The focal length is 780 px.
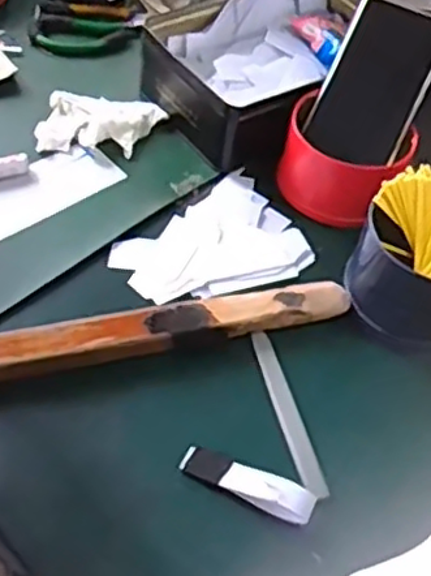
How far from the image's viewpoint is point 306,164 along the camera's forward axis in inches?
24.64

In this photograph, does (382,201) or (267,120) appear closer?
(382,201)

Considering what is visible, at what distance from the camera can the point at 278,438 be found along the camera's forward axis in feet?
1.672

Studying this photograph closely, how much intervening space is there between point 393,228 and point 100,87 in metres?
0.311

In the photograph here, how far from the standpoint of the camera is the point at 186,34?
0.708m

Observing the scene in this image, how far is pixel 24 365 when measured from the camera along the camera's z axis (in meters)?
0.508

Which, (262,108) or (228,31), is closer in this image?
(262,108)

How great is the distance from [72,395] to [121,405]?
0.033 metres

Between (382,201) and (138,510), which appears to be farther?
(382,201)

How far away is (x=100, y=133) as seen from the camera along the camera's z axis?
65.7 centimetres

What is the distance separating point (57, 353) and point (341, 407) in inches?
7.80

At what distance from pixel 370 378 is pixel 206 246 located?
6.19 inches

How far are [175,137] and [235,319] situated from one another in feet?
0.697

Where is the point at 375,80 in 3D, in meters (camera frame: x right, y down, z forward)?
(0.130, -0.169, 0.629)

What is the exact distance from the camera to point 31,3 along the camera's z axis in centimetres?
78.6

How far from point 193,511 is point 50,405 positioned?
0.368ft

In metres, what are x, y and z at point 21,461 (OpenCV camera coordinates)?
(-0.118, 0.106, 0.484)

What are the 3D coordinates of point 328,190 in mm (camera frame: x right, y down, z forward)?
(91, -78, 628)

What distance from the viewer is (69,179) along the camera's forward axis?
0.641 meters

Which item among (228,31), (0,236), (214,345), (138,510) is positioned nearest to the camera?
(138,510)

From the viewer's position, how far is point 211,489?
49.0cm

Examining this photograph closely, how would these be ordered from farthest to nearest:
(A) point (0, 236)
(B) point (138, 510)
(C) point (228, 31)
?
(C) point (228, 31) → (A) point (0, 236) → (B) point (138, 510)

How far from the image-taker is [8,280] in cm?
56.5
